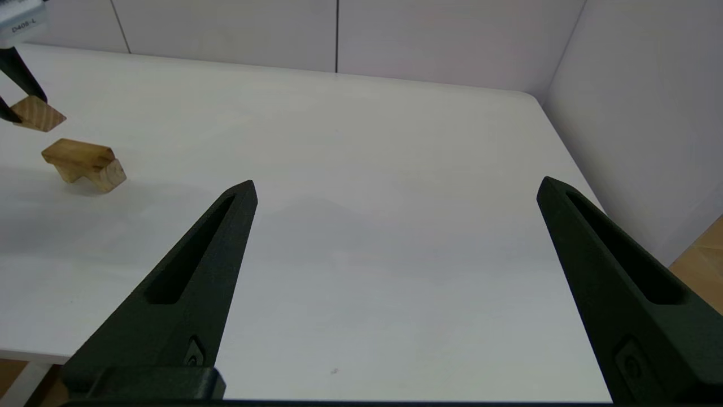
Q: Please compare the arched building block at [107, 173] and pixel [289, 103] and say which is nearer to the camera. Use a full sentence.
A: Of the two, the arched building block at [107, 173] and pixel [289, 103], the one nearest the camera is the arched building block at [107, 173].
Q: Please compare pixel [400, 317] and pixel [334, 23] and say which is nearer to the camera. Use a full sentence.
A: Of the two, pixel [400, 317] and pixel [334, 23], the one nearest the camera is pixel [400, 317].
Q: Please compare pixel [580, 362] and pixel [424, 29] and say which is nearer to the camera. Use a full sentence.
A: Of the two, pixel [580, 362] and pixel [424, 29], the one nearest the camera is pixel [580, 362].
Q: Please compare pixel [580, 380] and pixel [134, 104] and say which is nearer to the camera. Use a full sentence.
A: Of the two, pixel [580, 380] and pixel [134, 104], the one nearest the camera is pixel [580, 380].
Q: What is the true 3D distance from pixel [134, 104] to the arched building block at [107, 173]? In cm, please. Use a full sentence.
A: The distance from pixel [134, 104] to the arched building block at [107, 173] is 21.0cm.
